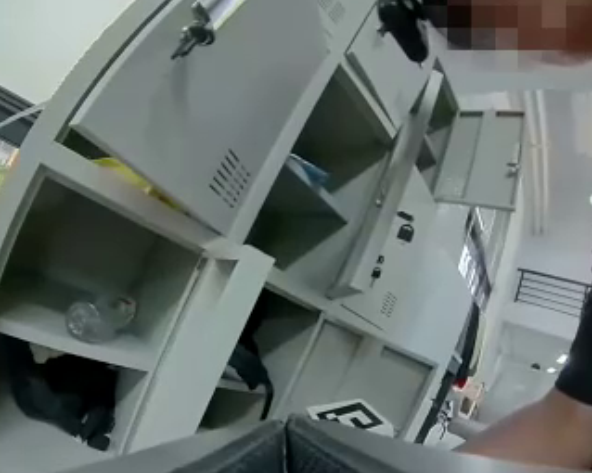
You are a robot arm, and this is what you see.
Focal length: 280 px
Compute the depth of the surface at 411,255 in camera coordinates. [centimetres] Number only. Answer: 79.3
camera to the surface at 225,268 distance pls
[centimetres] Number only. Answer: 38.3
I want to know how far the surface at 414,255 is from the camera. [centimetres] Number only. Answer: 80.9
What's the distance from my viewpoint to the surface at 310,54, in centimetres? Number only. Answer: 46.7
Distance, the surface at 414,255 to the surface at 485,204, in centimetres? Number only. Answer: 26.7
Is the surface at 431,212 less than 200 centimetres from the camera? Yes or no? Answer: Yes
